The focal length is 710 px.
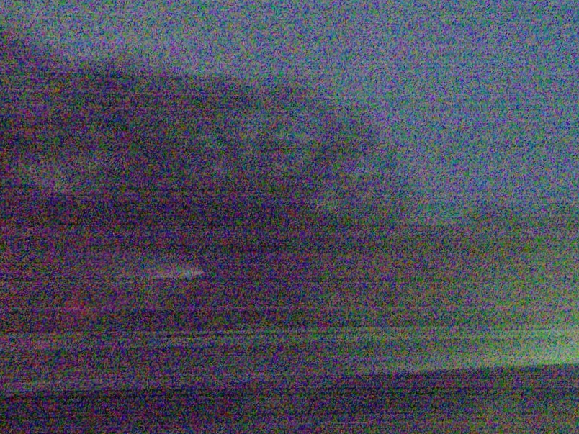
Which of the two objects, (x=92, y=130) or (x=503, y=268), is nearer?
(x=503, y=268)

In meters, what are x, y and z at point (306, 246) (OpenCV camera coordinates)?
(0.74, 1.15, 28.82)

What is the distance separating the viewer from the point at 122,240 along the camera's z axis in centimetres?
2670

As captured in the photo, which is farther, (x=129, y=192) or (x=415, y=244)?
(x=415, y=244)

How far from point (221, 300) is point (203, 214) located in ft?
10.4

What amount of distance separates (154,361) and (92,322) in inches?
219

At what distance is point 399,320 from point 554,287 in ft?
28.7

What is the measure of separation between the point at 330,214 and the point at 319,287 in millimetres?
2884

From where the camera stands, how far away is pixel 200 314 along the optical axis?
2765cm

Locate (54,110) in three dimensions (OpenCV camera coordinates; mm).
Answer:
(-10463, -4573, 36398)

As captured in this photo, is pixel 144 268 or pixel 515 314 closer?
pixel 144 268

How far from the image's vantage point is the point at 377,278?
99.4 feet

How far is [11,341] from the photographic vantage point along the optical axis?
2388 centimetres

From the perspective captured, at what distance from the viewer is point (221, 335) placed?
85.2 feet

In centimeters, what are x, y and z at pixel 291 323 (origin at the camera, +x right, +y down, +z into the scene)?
(9, 383, 2688)

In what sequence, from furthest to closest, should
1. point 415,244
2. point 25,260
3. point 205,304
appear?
point 415,244 > point 205,304 > point 25,260

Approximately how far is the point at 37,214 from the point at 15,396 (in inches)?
885

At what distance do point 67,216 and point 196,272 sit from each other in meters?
4.59

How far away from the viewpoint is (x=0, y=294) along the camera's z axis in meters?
25.8

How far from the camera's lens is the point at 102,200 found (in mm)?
26714

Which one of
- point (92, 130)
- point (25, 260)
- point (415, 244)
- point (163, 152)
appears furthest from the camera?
point (92, 130)

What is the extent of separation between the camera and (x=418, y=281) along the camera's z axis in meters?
30.8

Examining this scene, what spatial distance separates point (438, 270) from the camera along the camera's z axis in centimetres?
3115
